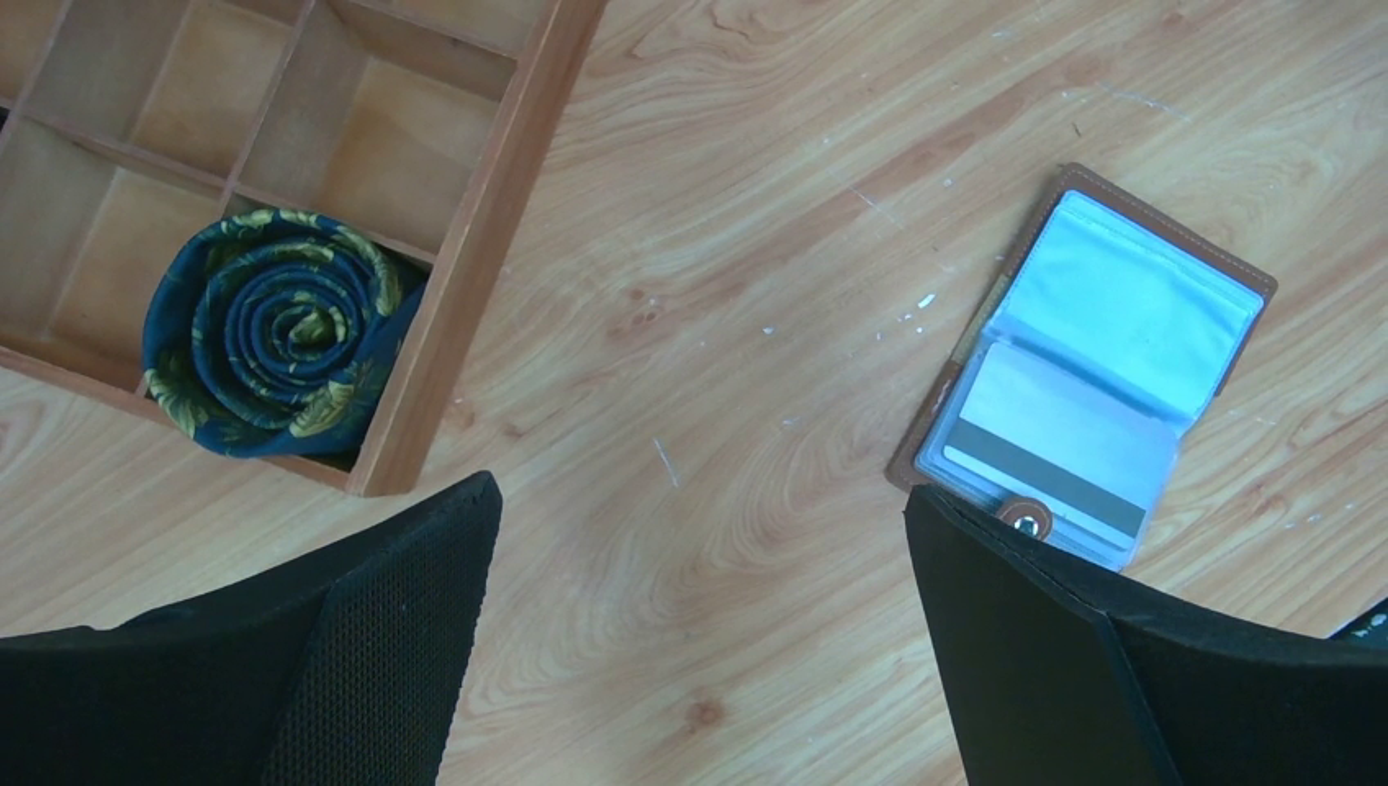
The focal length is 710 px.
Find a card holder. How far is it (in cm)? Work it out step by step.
Position in the image: (1082, 380)
Endpoints: (975, 317), (1182, 433)
Span in the image = √((1182 - 975)² + (433 - 317)²) = 237 px
Physical span ≈ 9.8 cm
Distance from the camera = focal length × physical span / span in the image = 710 × 9.8 / 237 = 29.4 cm
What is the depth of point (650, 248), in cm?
30.6
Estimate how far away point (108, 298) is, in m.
0.297
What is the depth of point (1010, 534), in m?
0.110
